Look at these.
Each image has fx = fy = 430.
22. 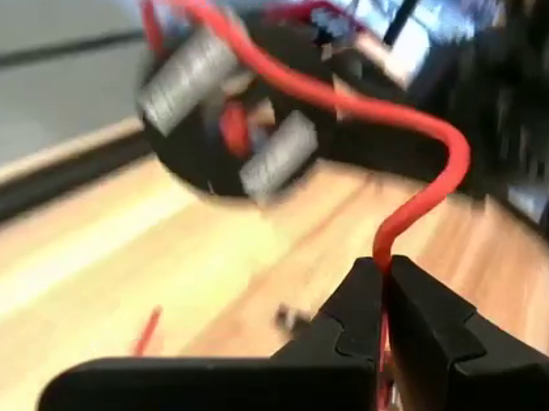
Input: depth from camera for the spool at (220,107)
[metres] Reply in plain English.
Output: In this image, the depth of the spool at (220,107) is roughly 0.144 m.
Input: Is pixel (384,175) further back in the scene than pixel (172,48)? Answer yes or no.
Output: Yes
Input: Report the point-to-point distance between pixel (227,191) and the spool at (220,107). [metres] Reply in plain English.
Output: Between pixel (227,191) and the spool at (220,107), the distance is 0.029 m.
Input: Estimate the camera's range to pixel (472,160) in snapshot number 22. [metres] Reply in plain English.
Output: The camera sees pixel (472,160) in snapshot number 22 at a depth of 0.141 m.
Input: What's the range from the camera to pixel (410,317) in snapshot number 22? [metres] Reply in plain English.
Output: The camera is separated from pixel (410,317) in snapshot number 22 by 0.072 m.
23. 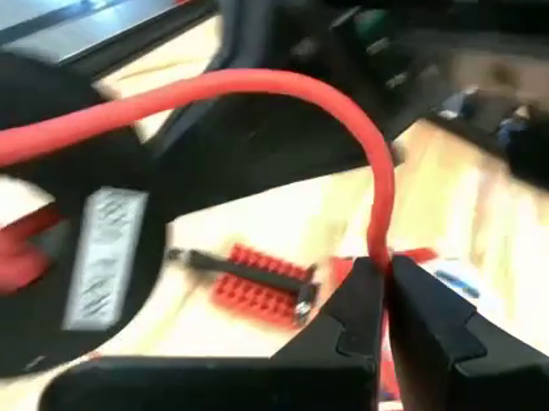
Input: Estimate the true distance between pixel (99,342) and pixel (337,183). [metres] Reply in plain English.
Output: Measured point to point, pixel (99,342) and pixel (337,183) are 0.324 m apart.
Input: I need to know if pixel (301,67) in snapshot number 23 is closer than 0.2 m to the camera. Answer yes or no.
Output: Yes
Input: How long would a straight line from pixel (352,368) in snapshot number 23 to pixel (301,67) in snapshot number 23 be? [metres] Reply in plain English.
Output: Pixel (301,67) in snapshot number 23 lies at a distance from pixel (352,368) in snapshot number 23 of about 0.087 m.
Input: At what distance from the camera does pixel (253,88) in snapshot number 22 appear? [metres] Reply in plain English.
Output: The range from the camera to pixel (253,88) in snapshot number 22 is 0.147 m.
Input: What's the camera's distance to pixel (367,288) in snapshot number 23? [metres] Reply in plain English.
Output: Relative to the camera, pixel (367,288) in snapshot number 23 sits at a depth of 0.080 m.
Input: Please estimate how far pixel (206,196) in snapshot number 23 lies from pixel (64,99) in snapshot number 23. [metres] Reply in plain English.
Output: In the real scene, pixel (206,196) in snapshot number 23 and pixel (64,99) in snapshot number 23 are separated by 0.047 m, point to point.
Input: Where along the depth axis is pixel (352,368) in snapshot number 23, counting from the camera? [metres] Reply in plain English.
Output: Along the camera's viewing axis, pixel (352,368) in snapshot number 23 is 0.035 m out.
